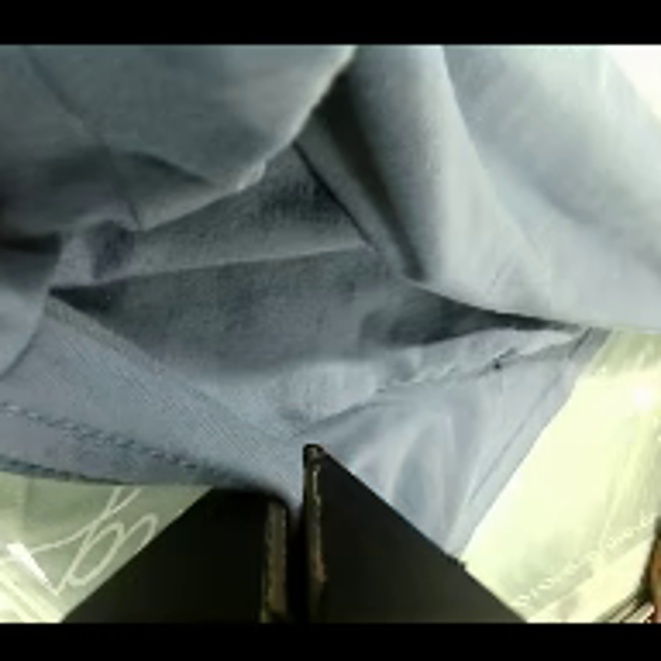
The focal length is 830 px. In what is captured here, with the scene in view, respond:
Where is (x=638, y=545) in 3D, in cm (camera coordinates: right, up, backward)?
(23.3, -16.3, -63.1)

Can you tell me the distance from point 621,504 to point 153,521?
42.6 centimetres

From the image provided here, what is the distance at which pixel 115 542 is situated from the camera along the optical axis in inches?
8.60

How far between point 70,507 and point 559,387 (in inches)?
10.13

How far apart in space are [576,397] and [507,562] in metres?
0.096

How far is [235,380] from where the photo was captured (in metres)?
0.220

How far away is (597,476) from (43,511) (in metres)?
0.396

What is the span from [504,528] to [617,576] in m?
0.238

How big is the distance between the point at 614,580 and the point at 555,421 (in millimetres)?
236

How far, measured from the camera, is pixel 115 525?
217mm

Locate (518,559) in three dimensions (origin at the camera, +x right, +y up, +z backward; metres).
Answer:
(0.102, -0.124, -0.449)

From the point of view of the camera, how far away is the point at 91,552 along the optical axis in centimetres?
21.3

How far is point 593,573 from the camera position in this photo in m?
0.563

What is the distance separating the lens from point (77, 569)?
211 mm

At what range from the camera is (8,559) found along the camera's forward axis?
19.2 cm

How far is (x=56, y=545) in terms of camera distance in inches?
8.00

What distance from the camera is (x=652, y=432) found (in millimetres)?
580

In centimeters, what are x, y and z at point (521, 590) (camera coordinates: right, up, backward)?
(10.7, -14.6, -46.4)
